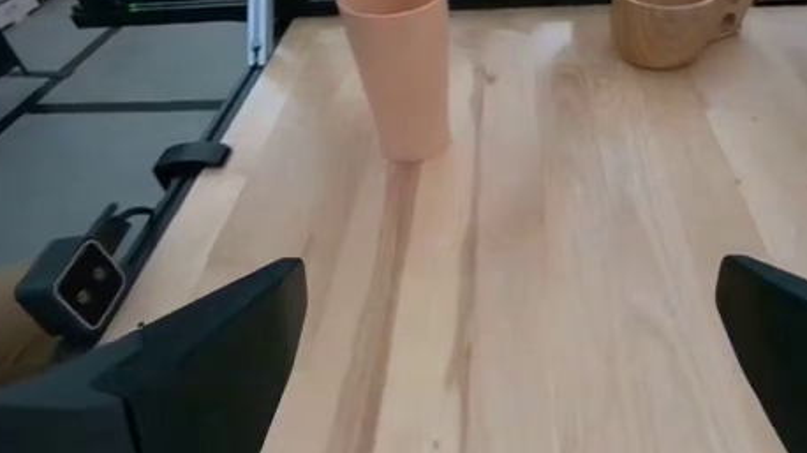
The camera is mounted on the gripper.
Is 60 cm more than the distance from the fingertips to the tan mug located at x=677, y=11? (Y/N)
Y
